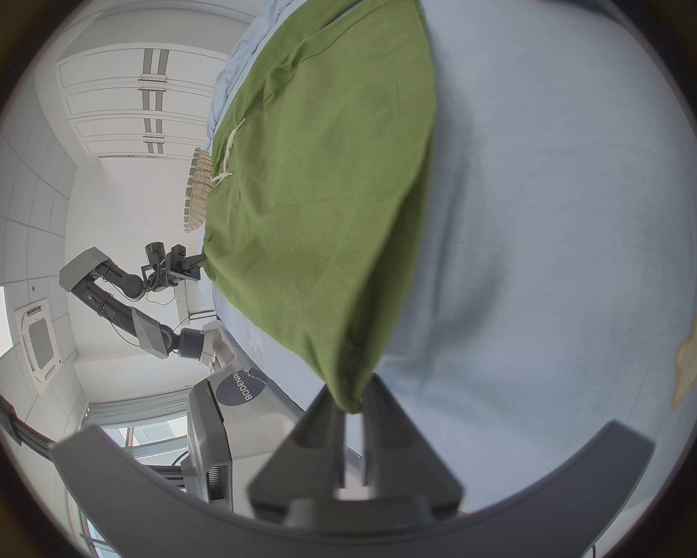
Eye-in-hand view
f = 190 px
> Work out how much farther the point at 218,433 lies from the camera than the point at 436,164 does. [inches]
That's about 3.2 inches.
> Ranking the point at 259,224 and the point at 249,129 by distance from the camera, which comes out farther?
The point at 249,129 lies farther out.
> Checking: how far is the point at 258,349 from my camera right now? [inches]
8.6 inches, roughly.
